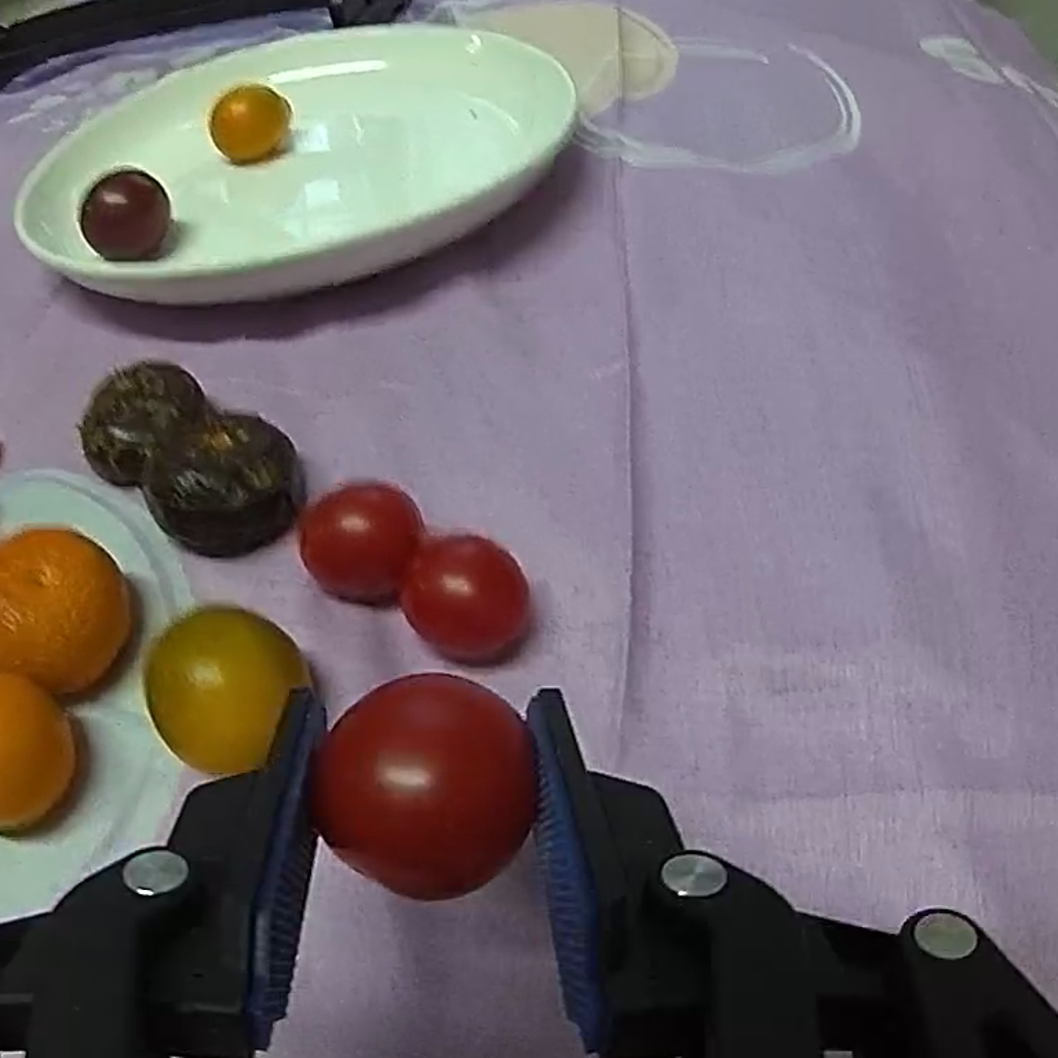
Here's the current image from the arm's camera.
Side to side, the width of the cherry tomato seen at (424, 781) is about 2.9 cm.
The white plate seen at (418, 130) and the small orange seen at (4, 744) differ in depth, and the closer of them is the small orange.
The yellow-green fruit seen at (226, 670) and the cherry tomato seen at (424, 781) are 8.2 cm apart.
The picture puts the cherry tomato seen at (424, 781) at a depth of 10.0 cm.
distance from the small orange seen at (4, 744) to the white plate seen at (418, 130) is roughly 33.2 cm
